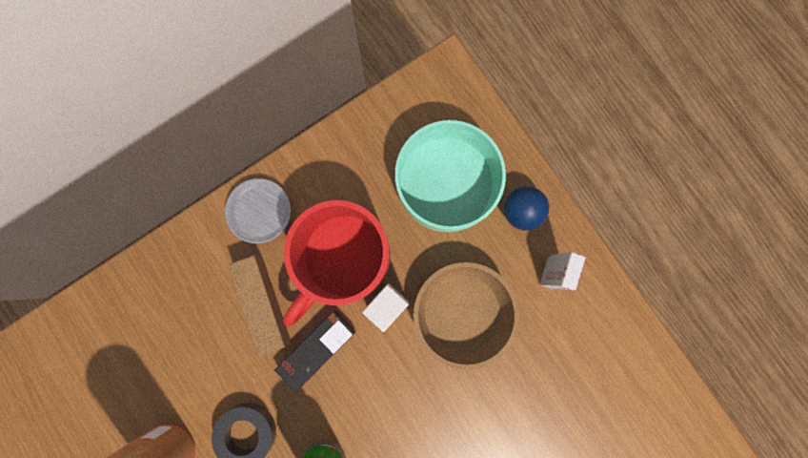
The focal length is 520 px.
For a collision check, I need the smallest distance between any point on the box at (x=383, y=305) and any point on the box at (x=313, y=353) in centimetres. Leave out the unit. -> 2.4
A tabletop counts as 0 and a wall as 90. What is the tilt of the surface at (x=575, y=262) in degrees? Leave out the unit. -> 0
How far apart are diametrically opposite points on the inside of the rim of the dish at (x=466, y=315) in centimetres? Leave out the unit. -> 8.8
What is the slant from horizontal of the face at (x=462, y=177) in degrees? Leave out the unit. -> 0
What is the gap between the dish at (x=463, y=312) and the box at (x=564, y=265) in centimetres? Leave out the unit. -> 3.3
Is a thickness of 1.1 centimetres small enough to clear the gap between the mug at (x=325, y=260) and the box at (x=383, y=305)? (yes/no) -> no
